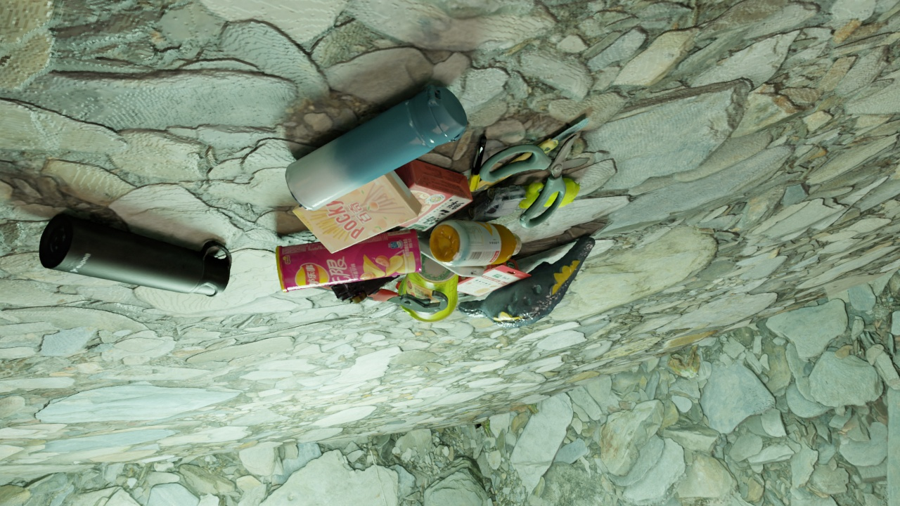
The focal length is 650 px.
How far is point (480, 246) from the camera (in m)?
0.95
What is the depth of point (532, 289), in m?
1.26
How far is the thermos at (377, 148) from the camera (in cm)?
73.8
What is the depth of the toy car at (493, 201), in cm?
97.5
